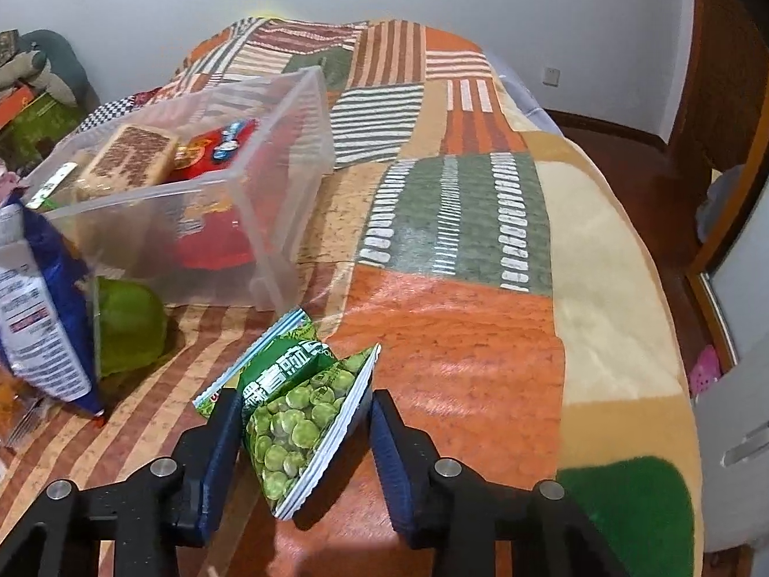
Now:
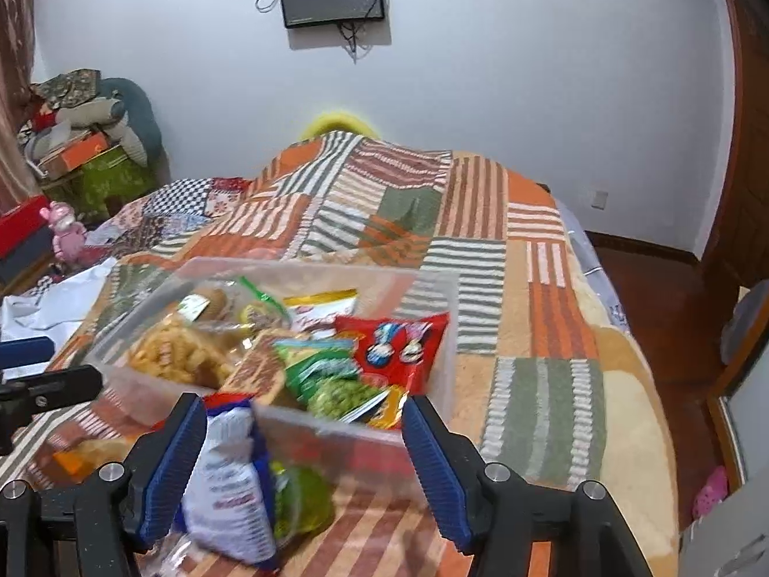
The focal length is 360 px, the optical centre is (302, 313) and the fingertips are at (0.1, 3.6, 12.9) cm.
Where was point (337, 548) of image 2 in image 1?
[176, 378]
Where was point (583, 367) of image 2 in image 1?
[507, 157]
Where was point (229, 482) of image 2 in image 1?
[15, 296]
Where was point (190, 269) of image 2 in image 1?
[69, 145]
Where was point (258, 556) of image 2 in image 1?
[71, 393]
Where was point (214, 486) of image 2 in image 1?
[4, 304]
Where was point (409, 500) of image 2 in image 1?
[271, 312]
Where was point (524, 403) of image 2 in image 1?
[423, 187]
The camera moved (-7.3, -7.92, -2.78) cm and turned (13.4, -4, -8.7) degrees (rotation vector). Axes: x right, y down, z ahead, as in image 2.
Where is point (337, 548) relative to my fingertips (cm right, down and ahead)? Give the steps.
Same point in image 1: (176, 378)
Lens distortion: too large to triangulate
Estimated depth ≈ 17.5 cm
Right of the camera ≈ 2.1 cm
Down from the camera ≈ 13.5 cm
Offset = (right, down, depth) − fingertips = (2.1, 13.5, 17.5) − (0.1, 3.6, 12.9) = (2.0, 9.9, 4.6) cm
Is that point where the fingertips would close? no
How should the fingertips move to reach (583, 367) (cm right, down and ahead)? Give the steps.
Same point in image 1: (507, 157)
Lens distortion: too large to triangulate
Estimated depth ≈ 22.9 cm
Right of the camera ≈ 23.5 cm
Down from the camera ≈ 4.5 cm
Offset = (right, down, depth) − fingertips = (23.5, 4.5, 22.9) − (0.1, 3.6, 12.9) = (23.4, 0.9, 10.0) cm
Is that point where the fingertips would close? no
